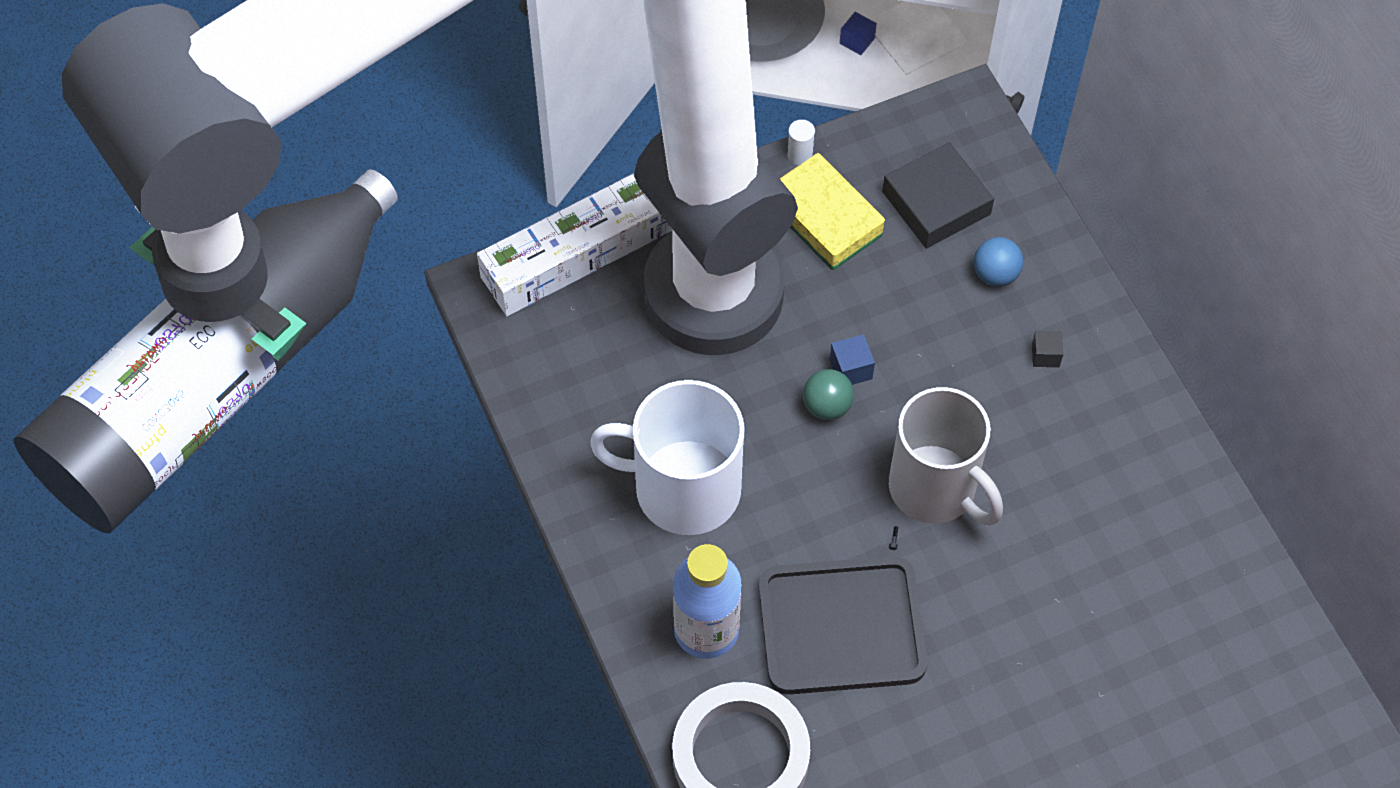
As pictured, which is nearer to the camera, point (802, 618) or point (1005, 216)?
point (802, 618)

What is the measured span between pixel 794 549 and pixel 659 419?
0.505 feet

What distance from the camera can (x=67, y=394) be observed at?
1.471 metres

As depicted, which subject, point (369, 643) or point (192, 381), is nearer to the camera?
point (192, 381)

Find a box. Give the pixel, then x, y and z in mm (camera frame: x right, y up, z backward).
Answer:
(570, 245), at (-111, 128, -1927)

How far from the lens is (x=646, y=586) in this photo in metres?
1.823

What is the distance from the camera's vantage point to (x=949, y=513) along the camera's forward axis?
6.025ft

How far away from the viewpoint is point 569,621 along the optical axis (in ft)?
9.134

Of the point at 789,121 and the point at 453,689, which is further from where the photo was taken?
the point at 789,121

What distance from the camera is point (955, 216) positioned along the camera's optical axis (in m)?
1.959

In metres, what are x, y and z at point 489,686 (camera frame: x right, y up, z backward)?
(-0.257, -0.358, -2.743)

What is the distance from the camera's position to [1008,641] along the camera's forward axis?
5.909 ft

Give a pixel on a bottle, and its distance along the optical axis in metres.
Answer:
(196, 364), 1.481 metres

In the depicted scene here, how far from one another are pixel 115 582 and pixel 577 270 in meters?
1.119

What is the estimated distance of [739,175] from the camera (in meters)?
1.731

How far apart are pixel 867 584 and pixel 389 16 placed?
700mm

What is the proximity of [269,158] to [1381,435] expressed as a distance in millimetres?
1007

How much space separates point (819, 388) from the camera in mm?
1863

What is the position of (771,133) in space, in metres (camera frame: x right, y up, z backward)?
(0.100, 0.363, -3.129)
